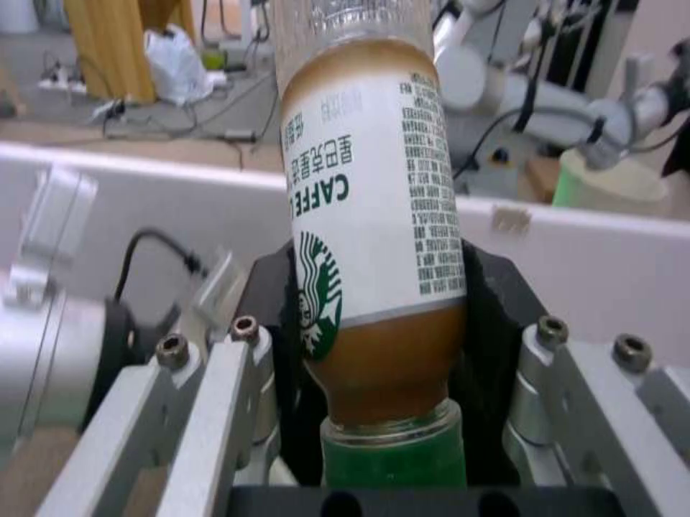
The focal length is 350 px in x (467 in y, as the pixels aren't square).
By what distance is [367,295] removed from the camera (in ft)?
0.305

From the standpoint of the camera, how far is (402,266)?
9.3cm

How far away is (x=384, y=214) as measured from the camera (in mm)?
94

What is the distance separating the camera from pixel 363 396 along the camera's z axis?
0.096 meters

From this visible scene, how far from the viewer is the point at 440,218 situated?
101 millimetres

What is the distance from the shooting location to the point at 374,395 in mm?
95

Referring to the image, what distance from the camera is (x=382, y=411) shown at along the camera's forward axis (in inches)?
3.80

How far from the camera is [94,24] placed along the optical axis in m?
1.650
